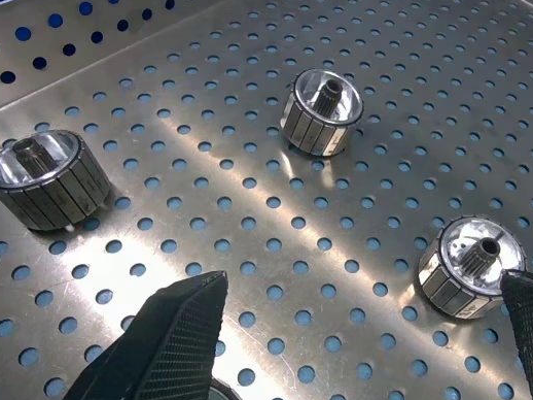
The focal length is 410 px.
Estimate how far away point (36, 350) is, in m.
0.150
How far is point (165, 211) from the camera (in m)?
0.187
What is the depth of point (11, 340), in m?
0.150
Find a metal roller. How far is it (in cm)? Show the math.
Position in the image: (49, 180)
Opposite edges: (22, 139), (72, 223)
Span in pixels = sqrt((72 - 22)^2 + (223 - 139)^2) = 98 px
Physical span ≈ 3.7 cm
Distance = focal length * physical span / span in pixels = 410 * 3.7 / 98 = 15.5 cm
